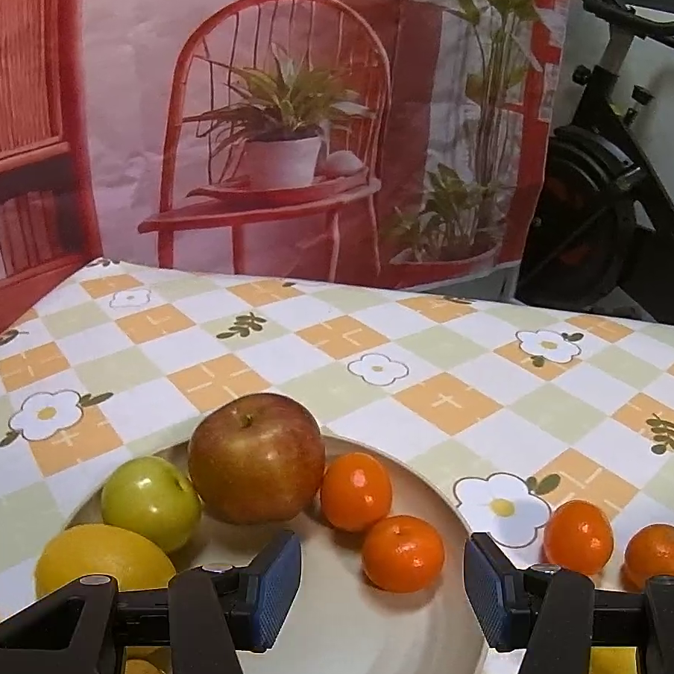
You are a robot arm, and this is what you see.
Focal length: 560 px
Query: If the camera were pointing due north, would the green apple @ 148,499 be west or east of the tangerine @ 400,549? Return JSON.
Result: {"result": "west"}
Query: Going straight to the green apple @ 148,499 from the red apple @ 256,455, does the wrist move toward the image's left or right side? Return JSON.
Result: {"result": "left"}
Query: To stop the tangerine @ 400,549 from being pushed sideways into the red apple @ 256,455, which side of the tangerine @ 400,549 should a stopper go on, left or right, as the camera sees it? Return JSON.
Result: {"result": "left"}
